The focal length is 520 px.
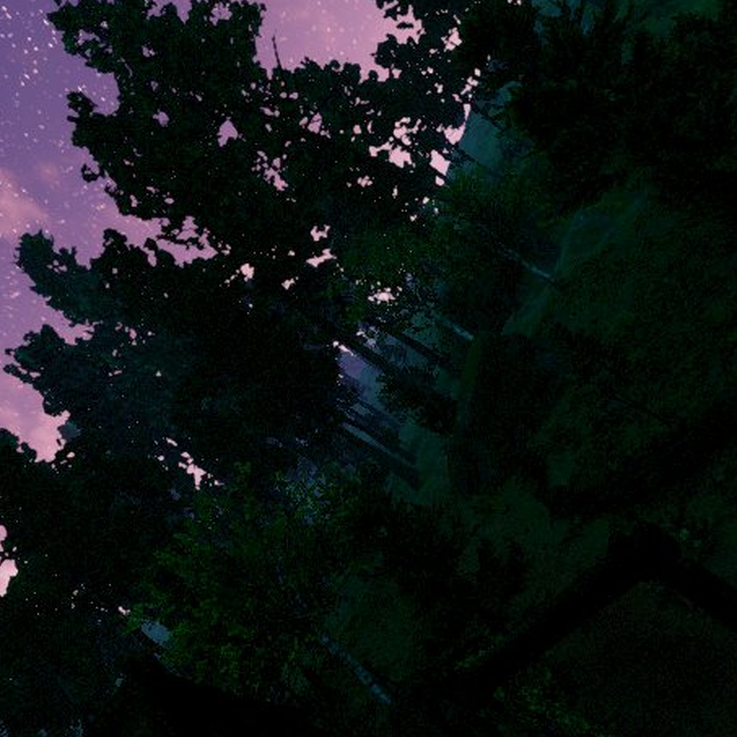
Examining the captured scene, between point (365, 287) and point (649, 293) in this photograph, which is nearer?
point (649, 293)

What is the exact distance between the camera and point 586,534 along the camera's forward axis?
1582cm

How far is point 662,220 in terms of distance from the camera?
92.0ft

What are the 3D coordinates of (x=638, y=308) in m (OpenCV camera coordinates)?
(12.55, -2.74, 24.89)

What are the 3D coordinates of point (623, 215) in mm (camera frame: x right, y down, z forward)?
(18755, -11184, 39399)

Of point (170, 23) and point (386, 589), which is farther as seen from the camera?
point (170, 23)

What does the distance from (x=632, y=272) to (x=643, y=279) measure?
1474 mm

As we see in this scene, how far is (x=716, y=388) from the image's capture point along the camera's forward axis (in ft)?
47.5

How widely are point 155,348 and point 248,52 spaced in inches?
1744

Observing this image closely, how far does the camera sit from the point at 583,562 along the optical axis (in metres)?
15.2

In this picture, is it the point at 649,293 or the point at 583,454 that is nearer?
the point at 583,454

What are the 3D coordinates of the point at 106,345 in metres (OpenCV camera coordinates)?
(-40.11, -3.28, 77.90)

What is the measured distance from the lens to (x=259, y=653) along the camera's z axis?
16587 millimetres

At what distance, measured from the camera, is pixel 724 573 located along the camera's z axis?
971 centimetres

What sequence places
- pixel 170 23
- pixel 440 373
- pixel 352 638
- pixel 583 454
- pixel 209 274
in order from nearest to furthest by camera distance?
1. pixel 583 454
2. pixel 352 638
3. pixel 209 274
4. pixel 170 23
5. pixel 440 373

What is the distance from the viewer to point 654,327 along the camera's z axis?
2230 centimetres

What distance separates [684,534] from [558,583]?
6.52m

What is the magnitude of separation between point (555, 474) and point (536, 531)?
242cm

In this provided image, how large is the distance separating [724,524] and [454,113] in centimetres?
6704

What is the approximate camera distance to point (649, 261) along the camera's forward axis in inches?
1039

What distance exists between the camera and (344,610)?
41.8 meters

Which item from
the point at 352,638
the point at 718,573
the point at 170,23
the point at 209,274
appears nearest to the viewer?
the point at 718,573

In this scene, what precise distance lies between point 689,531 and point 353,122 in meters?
63.5
